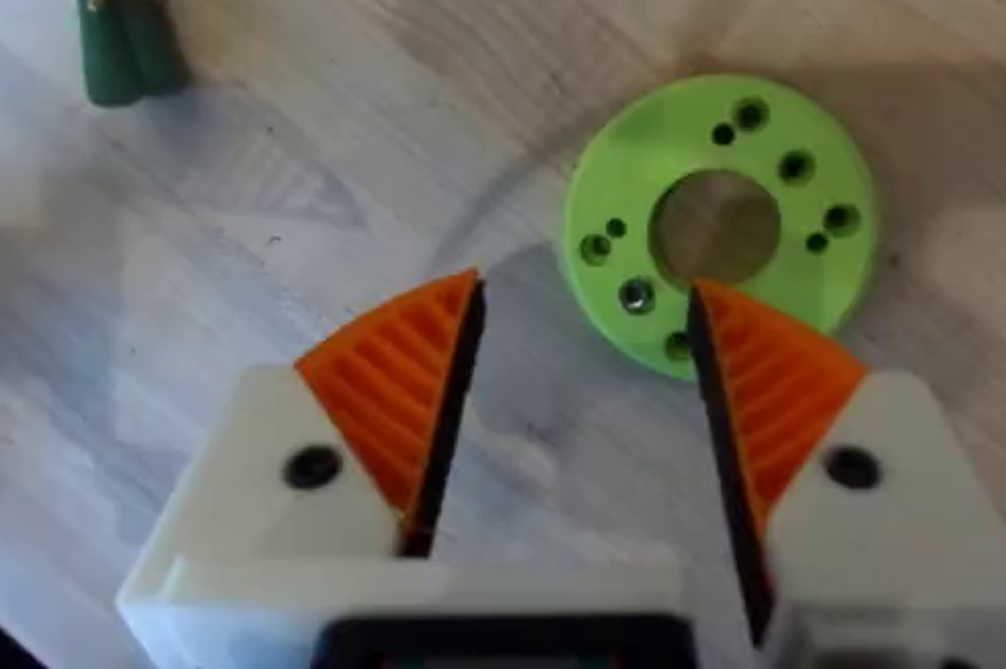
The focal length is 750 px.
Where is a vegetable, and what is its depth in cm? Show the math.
Location: (115, 23)
Opposite edges: (78, 20), (162, 1)
Size in pixels = sqrt((162 - 78)^2 + (20 - 1)^2) = 86 px
True size: about 2.7 cm
Depth = focal length * true size / size in pixels = 750 * 2.7 / 86 = 23.5 cm
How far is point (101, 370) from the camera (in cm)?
29.0
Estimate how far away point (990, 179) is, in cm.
21.3
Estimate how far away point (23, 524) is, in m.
0.314
